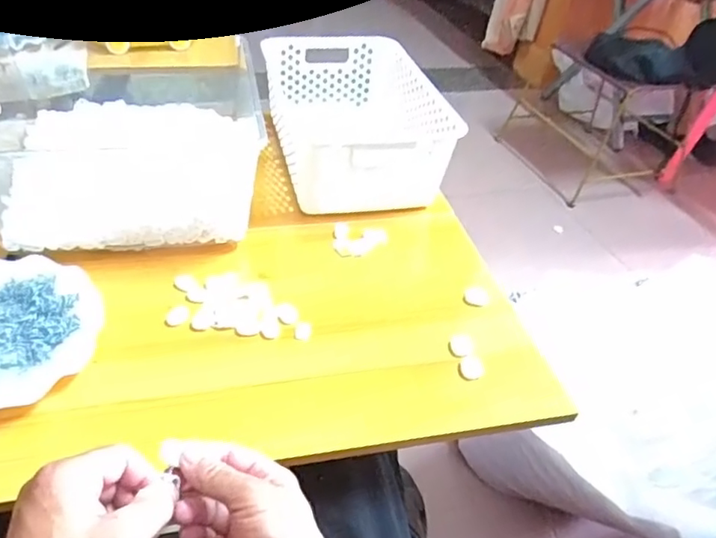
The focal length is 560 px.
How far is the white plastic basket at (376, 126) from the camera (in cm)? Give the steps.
Endpoints: (273, 124), (467, 124)
Actual size: about 26.5 cm
Size in the image = 467 - 273 = 194 px
Distance from the camera = focal length * actual size / size in the image = 560 * 26.5 / 194 = 76.5 cm
